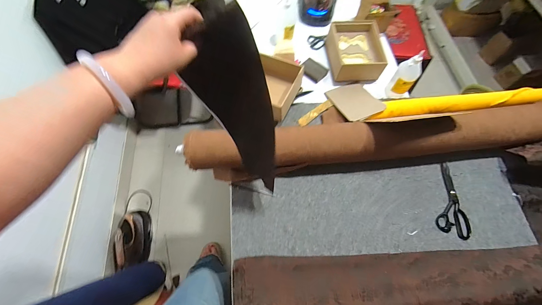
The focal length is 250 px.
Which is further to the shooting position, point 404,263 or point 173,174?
point 173,174

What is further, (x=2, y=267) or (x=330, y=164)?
(x=2, y=267)

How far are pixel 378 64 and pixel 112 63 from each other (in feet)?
2.847

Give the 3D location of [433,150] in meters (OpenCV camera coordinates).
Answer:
(0.515, -0.005, 0.800)

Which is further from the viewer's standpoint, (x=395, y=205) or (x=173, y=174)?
(x=173, y=174)

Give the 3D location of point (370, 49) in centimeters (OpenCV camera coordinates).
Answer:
(38.6, -40.0, 97.5)

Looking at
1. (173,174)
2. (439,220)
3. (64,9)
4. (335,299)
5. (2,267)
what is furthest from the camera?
(173,174)

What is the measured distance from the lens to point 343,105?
0.922 meters

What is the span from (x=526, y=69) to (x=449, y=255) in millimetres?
1670

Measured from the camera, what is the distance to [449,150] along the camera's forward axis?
817 millimetres

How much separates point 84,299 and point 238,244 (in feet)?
1.964

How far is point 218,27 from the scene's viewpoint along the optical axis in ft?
1.285

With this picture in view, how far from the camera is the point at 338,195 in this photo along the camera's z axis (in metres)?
0.807

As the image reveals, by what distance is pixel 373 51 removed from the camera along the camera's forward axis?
971 mm

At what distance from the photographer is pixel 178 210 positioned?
59.23 inches

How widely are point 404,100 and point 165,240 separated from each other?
1.395 meters

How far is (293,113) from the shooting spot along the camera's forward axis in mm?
926

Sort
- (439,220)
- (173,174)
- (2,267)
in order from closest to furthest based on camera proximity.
1. (439,220)
2. (2,267)
3. (173,174)

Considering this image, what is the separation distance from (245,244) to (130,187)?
113.7cm

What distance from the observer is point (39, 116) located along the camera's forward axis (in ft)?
0.852

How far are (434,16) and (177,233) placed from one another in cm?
237.0

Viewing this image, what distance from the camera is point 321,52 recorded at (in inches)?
40.86

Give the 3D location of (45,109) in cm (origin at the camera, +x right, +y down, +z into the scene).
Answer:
(-23.8, -4.5, 26.6)
